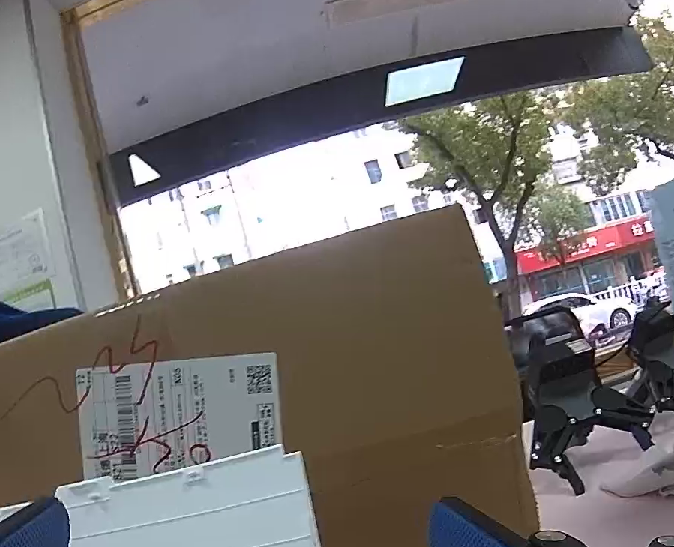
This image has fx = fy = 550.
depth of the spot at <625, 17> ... 367 centimeters.
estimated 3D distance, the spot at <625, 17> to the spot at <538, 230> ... 194 centimeters.
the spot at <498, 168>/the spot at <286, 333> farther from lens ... The spot at <498, 168>.
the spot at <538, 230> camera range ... 399 centimeters.
